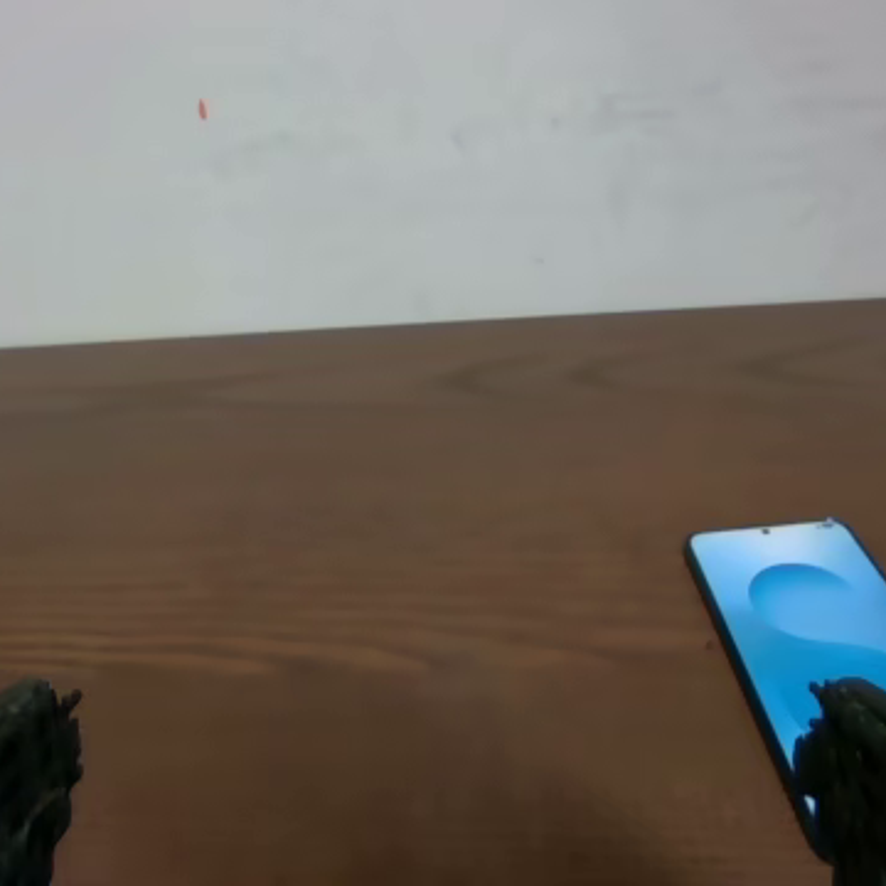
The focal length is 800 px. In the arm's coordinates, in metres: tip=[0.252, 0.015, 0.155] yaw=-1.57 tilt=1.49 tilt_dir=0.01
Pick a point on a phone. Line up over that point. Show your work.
Phone: at (810, 616)
Where the gripper would land: below the picture
Gap right in the picture ≈ 0.140 m
Gap up in the picture ≈ 0.171 m
Picture right, in the arm's axes = (cos(yaw), sin(yaw)) = (cos(-1.57), sin(-1.57)) = (0.001, -1.000)
Picture up, in the arm's axes = (-sin(yaw), cos(yaw)) = (1.000, 0.001)
Move = gap right * picture right + gap up * picture up = 0.140 * (0.001, -1.000) + 0.171 * (1.000, 0.001) = (0.171, -0.140) m
Goal = tip + move = (0.252, 0.015) + (0.171, -0.140) = (0.423, -0.125) m
Distance to move = sqrt(0.171^2 + (-0.140)^2) = 0.221 m
Lined up already (within 0.02 m)? 0.221 >= 0.02, so no
